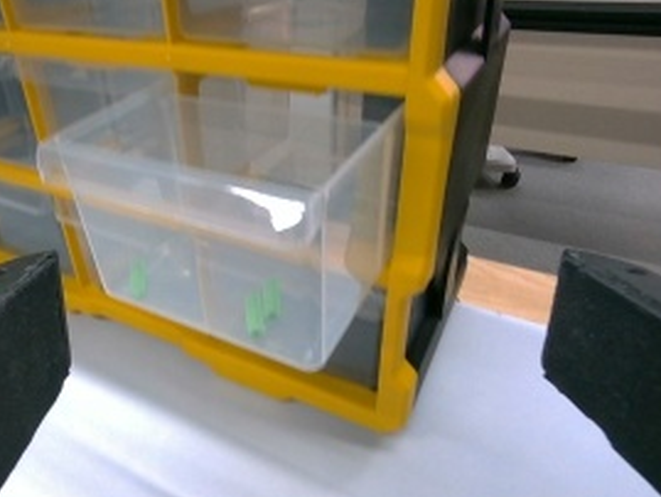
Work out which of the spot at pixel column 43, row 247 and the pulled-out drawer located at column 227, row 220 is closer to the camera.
The pulled-out drawer located at column 227, row 220.
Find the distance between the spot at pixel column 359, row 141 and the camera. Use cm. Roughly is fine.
Roughly 23 centimeters.
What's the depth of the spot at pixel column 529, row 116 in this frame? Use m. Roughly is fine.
About 1.39 meters from the camera.
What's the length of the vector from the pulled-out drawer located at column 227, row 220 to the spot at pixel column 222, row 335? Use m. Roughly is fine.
It's about 0.07 meters.
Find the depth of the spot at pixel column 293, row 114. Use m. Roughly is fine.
That's 0.24 meters.
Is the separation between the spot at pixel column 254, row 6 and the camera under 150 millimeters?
no
